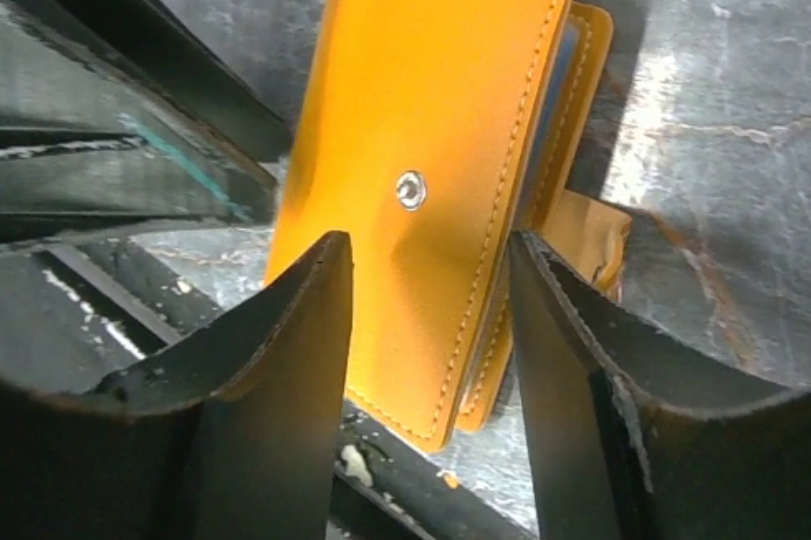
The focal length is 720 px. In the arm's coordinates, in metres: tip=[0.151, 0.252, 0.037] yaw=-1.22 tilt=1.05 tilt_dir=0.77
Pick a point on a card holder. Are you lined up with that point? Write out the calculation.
Card holder: at (437, 57)
Spot straight below the gripper: (448, 243)
Gap right in the picture ≈ -0.003 m
Gap up in the picture ≈ 0.041 m
Picture right, in the arm's axes = (cos(yaw), sin(yaw)) = (cos(-1.22), sin(-1.22)) = (0.344, -0.939)
Picture up, in the arm's axes = (-sin(yaw), cos(yaw)) = (0.939, 0.344)
Move = gap right * picture right + gap up * picture up = -0.003 * (0.344, -0.939) + 0.041 * (0.939, 0.344) = (0.037, 0.017) m
New position = tip + move = (0.151, 0.252) + (0.037, 0.017) = (0.188, 0.269) m
Distance to move = sqrt(0.037^2 + 0.017^2) = 0.041 m
Lined up (within 0.02 m)? 0.041 >= 0.02, so no
